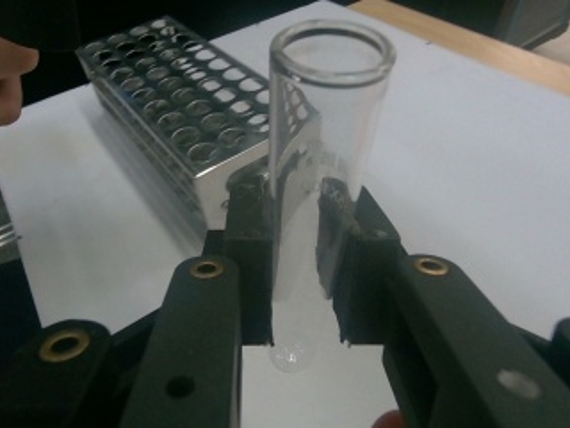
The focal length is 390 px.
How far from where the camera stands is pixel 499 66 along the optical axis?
47.0cm

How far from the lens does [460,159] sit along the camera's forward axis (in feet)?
1.11

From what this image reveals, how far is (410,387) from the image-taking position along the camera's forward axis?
0.07 metres

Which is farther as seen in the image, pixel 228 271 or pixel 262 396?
pixel 262 396

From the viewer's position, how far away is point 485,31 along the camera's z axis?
1385 mm

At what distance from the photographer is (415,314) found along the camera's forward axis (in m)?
0.07

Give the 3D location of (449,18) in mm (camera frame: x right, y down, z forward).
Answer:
(568, -675, 1359)

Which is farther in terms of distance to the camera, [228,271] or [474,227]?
[474,227]

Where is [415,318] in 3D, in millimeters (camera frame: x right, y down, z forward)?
(22, 18, 67)

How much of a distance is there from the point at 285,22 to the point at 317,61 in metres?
0.53

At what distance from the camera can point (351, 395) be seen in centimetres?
21.4

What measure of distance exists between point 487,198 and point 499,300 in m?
0.09

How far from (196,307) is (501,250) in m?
0.27

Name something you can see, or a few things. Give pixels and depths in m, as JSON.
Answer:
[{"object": "tube", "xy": [325, 134], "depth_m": 0.067}, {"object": "metal rack", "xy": [173, 115], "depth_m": 0.276}]

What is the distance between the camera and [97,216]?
309 millimetres

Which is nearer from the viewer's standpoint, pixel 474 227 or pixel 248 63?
pixel 474 227

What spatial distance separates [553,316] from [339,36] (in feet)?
0.81

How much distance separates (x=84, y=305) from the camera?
25.6 centimetres
